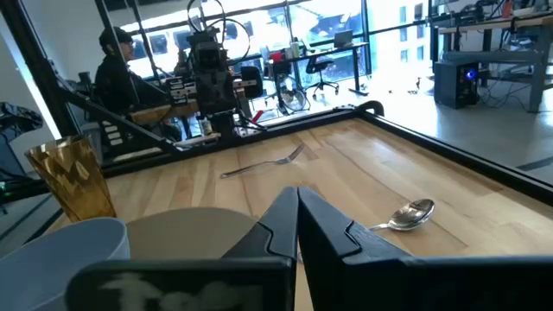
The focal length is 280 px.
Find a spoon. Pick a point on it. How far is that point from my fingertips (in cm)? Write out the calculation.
Where the fingertips would meet: pixel (302, 202), depth: about 10.9 cm
Spoon: pixel (413, 214), depth: about 33.8 cm
Ahead = object depth - fingertip depth = 33.8 - 10.9 = 22.9 cm
Right of the fingertips: about 15.6 cm
Down from the fingertips: about 5.4 cm
Straight-line distance = sqrt(ahead^2 + right^2 + down^2) = sqrt(22.9^2 + 15.6^2 + 5.4^2) = 28.2 cm
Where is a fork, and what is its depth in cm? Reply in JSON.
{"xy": [282, 161], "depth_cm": 61.0}
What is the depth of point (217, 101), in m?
0.55
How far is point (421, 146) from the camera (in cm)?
54.5
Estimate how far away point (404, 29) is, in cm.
445.1
